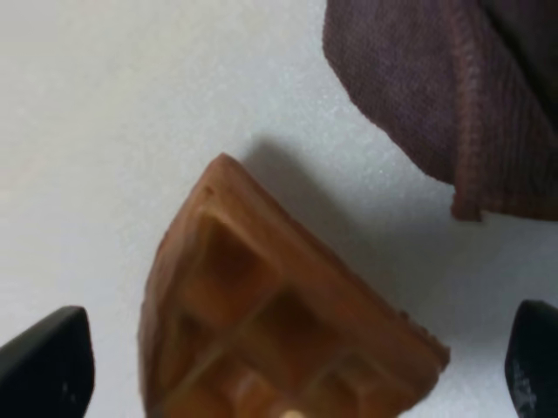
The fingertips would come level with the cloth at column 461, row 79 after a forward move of 0.6 centimeters.
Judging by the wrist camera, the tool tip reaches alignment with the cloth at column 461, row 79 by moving up.
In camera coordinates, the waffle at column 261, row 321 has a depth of 11.8 centimeters.
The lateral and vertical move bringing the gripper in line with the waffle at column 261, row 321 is 0.8 centimeters left and 0.7 centimeters up.
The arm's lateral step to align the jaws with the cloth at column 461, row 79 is 3.2 centimeters right.
